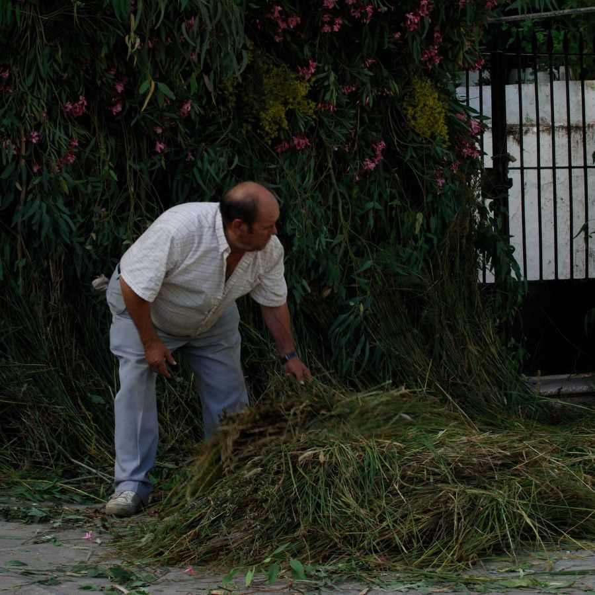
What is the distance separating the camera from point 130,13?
920 cm

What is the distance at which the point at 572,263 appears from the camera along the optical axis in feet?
45.1

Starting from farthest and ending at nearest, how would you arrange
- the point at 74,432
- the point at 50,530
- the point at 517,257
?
the point at 517,257
the point at 74,432
the point at 50,530

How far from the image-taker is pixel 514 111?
1580 centimetres

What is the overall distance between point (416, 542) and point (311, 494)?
442 millimetres

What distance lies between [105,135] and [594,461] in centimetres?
351

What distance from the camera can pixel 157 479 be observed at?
967 cm

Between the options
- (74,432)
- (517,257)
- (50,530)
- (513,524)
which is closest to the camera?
(513,524)

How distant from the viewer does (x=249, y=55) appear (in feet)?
35.0

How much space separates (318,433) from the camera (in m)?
7.60

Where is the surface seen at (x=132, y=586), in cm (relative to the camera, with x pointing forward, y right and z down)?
(640, -53, 93)

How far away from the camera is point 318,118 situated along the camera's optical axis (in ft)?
36.7

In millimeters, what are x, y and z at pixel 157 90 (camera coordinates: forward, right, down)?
(10047, -711, -1048)

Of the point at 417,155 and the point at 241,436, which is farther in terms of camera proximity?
the point at 417,155

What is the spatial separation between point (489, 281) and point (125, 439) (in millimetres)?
5225

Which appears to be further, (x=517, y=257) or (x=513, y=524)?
(x=517, y=257)

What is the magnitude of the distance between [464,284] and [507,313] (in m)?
0.67

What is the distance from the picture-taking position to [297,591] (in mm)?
6172

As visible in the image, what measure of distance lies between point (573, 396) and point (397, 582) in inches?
268

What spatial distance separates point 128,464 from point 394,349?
2.59 metres

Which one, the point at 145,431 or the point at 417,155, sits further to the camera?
the point at 417,155

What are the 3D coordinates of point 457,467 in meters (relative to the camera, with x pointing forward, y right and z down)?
(7.39, 0.59, 0.63)

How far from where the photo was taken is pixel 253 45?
35.4 ft
